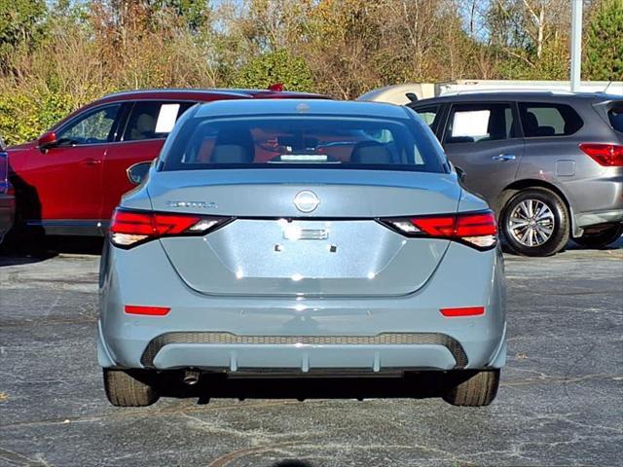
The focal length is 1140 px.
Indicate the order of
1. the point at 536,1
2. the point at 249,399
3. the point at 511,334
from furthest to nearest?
the point at 536,1, the point at 511,334, the point at 249,399

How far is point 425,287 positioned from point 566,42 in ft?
118

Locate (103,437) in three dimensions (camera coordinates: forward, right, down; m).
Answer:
(5.16, -0.94, 0.92)

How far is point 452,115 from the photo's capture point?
12594 millimetres

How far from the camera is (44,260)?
38.3ft

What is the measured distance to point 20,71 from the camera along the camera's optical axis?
2709cm

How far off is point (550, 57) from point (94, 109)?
87.8ft

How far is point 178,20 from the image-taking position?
110ft

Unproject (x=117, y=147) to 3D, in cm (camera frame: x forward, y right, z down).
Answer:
(1127, -191, -85)

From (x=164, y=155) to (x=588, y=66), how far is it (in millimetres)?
34383

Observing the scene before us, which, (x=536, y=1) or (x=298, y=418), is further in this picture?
(x=536, y=1)

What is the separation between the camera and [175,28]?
103 feet

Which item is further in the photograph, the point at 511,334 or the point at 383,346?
the point at 511,334

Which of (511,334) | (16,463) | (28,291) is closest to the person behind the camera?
(16,463)

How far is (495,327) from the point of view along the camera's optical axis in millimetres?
5031

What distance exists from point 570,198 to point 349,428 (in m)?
7.01

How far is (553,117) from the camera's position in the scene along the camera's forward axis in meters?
12.1

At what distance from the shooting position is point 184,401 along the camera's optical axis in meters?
5.84

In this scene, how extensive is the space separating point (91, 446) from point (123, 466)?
35 centimetres

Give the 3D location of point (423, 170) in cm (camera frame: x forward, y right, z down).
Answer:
(528, 52, -29)

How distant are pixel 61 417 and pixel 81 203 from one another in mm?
6209

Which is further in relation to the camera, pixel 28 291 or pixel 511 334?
pixel 28 291

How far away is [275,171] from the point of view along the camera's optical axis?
5.00 metres
